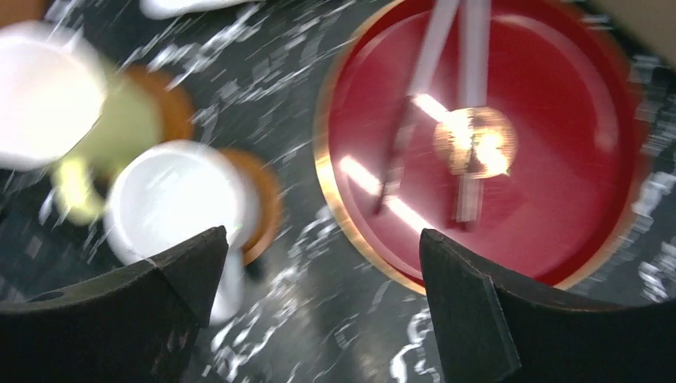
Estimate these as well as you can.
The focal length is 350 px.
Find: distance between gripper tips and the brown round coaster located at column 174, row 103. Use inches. 10.1in
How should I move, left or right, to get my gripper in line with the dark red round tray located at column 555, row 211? right
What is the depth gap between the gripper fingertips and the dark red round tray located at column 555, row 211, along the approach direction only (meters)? 0.118m
